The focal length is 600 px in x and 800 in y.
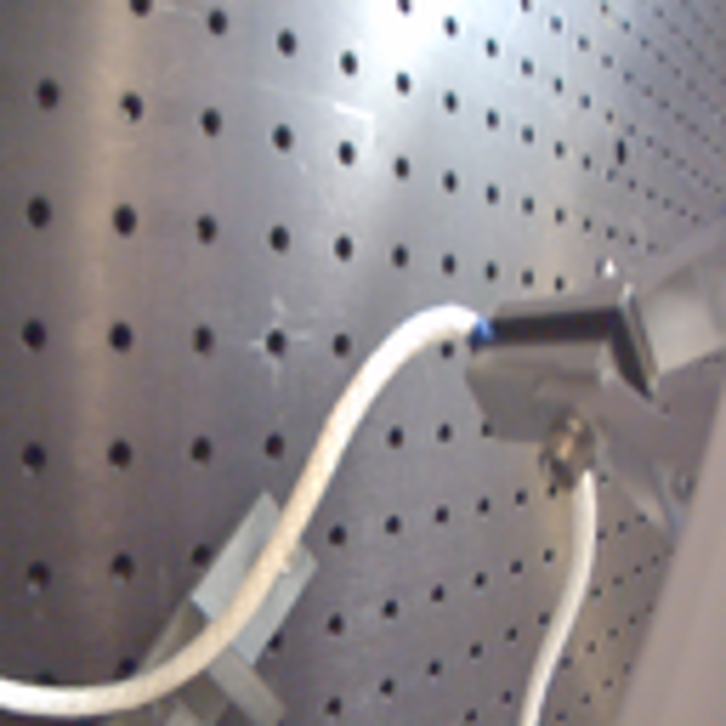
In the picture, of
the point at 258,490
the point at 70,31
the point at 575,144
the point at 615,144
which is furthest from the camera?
the point at 615,144

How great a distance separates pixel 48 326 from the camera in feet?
0.47

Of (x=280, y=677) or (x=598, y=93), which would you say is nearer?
(x=280, y=677)

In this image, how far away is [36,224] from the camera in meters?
0.16

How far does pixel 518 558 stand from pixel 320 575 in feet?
0.35

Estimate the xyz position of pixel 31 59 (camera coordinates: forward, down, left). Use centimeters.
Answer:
(13.6, -6.3, 9.1)

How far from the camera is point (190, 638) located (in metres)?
0.17

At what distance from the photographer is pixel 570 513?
11.38 inches

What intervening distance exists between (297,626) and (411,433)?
6.8 cm

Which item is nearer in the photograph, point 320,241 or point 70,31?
point 70,31

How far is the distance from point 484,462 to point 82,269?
168 millimetres

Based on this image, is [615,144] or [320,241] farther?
[615,144]

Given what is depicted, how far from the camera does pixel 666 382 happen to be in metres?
0.35

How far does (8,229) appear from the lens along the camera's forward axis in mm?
136

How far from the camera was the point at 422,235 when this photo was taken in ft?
0.73

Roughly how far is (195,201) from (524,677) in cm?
22.4

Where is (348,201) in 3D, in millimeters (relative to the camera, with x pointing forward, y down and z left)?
(201, -43, 7)

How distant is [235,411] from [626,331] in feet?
0.38

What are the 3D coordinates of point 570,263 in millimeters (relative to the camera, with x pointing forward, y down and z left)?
(280, -38, -99)

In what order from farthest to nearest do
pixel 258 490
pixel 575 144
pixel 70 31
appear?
pixel 575 144 > pixel 258 490 > pixel 70 31

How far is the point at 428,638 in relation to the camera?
0.758 feet

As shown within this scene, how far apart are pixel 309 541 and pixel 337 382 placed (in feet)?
0.14

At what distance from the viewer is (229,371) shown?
17.7 cm
